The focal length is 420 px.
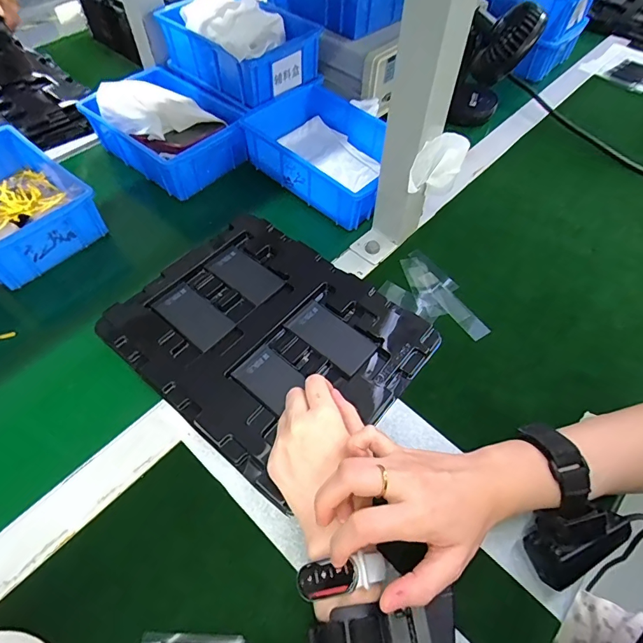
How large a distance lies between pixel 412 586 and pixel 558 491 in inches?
5.14

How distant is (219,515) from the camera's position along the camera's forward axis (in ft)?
1.11

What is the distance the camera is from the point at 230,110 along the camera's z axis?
1.840 ft

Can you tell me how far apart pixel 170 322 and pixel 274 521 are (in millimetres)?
218

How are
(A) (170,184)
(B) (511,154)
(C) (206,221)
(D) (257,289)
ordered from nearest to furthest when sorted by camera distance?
(D) (257,289)
(A) (170,184)
(C) (206,221)
(B) (511,154)

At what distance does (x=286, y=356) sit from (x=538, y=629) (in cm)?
28.5

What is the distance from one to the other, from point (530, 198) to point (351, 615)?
0.56 m

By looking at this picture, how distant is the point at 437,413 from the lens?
0.39 meters

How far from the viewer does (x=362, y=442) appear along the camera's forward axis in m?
0.30

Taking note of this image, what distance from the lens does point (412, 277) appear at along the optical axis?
48.4 cm

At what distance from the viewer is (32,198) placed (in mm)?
517

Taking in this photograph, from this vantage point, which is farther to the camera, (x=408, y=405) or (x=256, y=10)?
(x=256, y=10)

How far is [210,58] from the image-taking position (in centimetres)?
55.3

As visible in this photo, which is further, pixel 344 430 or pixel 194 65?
pixel 194 65

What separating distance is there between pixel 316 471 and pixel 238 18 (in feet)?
1.90

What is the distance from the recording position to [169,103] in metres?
0.55

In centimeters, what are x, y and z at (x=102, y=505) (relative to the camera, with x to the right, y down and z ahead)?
(-17.7, 14.9, 34.0)

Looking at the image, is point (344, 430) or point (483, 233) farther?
point (483, 233)

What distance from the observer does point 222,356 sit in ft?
1.33

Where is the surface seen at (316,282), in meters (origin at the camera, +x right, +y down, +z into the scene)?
(-0.006, -0.042, 0.457)

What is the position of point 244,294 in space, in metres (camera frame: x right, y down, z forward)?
(-0.083, -0.029, 0.450)

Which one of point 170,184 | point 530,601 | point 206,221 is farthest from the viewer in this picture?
point 206,221

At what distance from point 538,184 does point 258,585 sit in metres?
0.62
